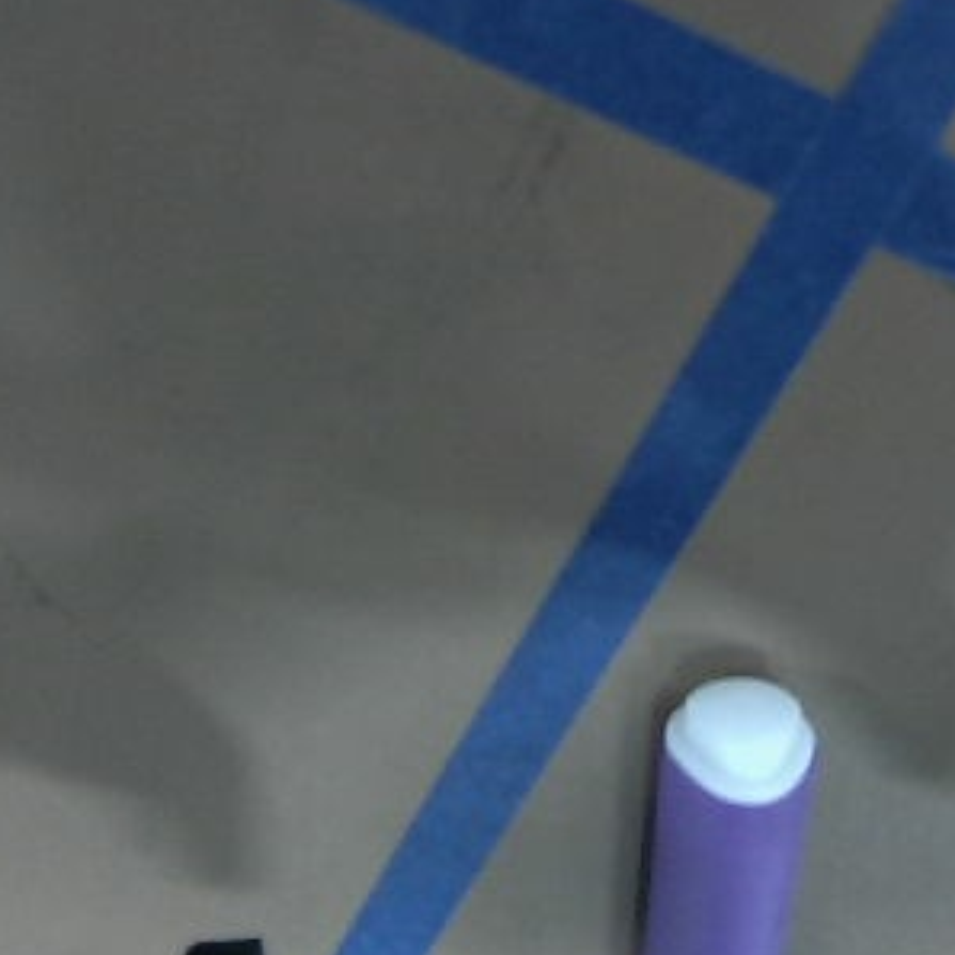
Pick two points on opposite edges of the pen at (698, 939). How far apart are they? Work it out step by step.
Real size ≈ 1.5 cm
Endpoints: (643, 934), (783, 948)
Size in pixels = √((783 − 643)² + (948 − 934)²) = 141 px
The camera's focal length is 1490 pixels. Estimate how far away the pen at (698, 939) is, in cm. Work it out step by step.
Distance = focal length × real size ÷ size in pixels = 1490 × 1.5 ÷ 141 = 15.9 cm
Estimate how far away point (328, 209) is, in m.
0.128
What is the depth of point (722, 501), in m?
0.146
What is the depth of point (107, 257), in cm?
12.9
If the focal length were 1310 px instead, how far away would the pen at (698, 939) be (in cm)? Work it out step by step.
Distance = focal length × real size ÷ size in pixels = 1310 × 1.5 ÷ 141 = 13.9 cm
